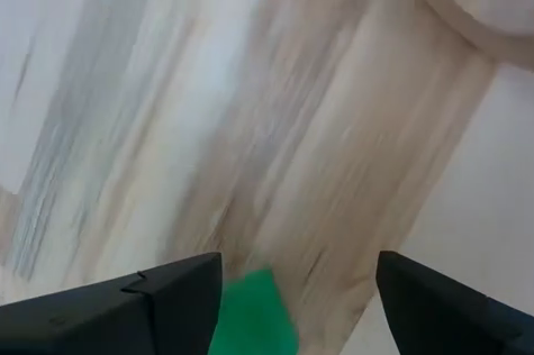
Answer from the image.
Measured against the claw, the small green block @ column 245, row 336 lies left.
